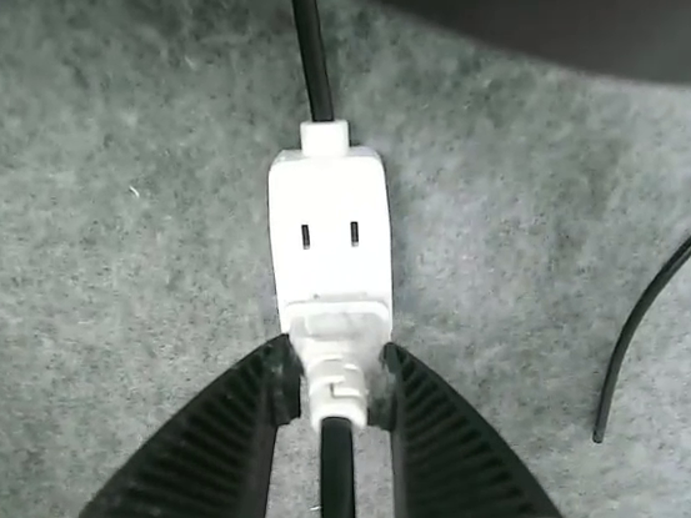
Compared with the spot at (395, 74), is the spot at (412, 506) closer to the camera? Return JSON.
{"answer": true}
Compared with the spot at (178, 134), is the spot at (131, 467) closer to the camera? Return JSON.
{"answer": true}
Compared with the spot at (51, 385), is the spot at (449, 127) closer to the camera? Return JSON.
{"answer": true}
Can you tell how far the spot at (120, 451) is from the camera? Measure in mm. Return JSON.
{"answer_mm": 184}
